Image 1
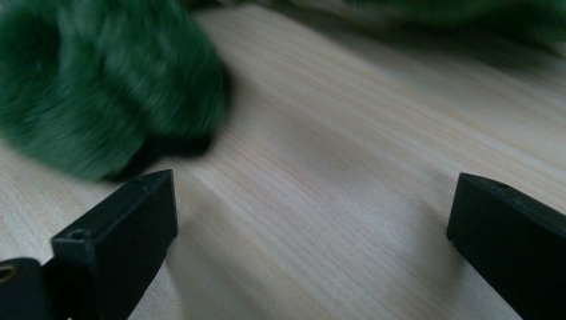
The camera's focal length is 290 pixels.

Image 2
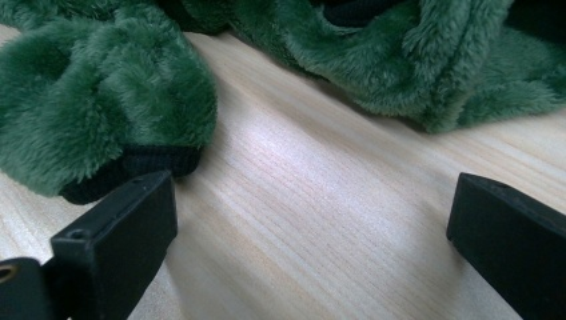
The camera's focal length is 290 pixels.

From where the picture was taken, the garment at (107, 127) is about 87 mm away.
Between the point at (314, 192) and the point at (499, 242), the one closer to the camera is the point at (499, 242).
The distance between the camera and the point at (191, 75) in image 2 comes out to 104 mm.
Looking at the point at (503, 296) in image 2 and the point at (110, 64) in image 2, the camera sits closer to the point at (503, 296) in image 2.
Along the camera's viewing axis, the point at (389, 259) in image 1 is 96 mm out.
